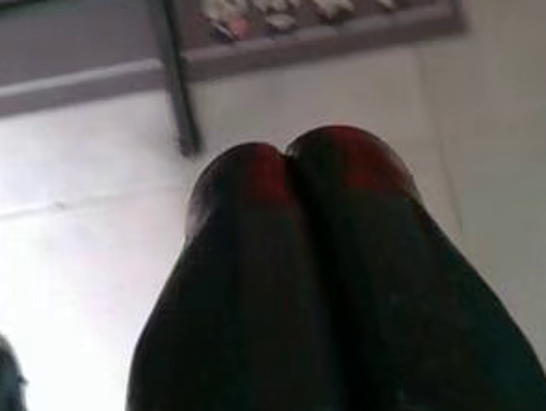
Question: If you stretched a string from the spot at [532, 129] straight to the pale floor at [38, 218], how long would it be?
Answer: Roughly 0.447 m.

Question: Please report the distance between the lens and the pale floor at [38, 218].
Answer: Roughly 0.657 m.

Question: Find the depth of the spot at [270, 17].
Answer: Roughly 0.689 m.

